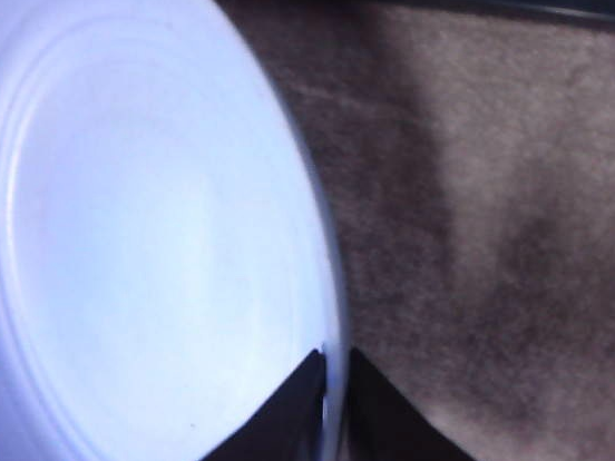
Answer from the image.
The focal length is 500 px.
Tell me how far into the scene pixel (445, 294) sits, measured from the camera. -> 114 millimetres.
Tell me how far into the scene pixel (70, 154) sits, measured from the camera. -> 174 millimetres.
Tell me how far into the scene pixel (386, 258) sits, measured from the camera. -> 122 millimetres.
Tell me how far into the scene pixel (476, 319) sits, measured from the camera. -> 110 millimetres.
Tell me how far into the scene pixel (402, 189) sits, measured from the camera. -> 118 millimetres.
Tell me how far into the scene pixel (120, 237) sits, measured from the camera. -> 167 millimetres.
